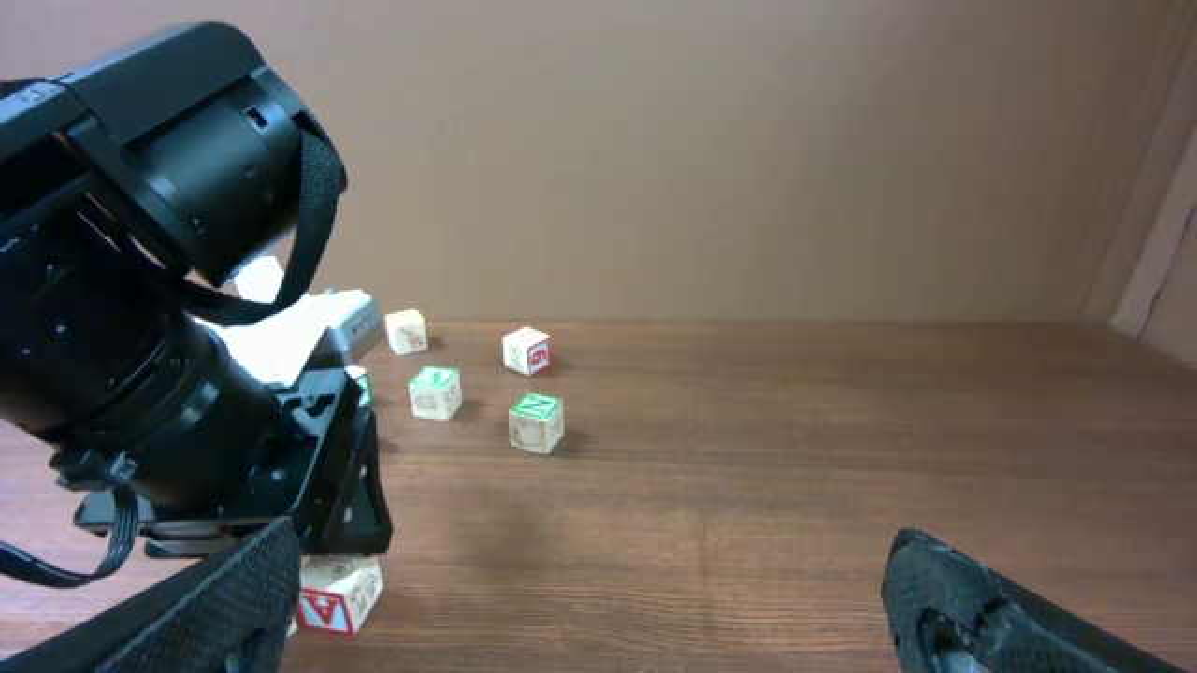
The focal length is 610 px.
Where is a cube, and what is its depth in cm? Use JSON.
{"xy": [537, 412], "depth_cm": 42.4}
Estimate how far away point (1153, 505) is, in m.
0.380
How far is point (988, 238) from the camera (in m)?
0.609
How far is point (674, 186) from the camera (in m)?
0.587
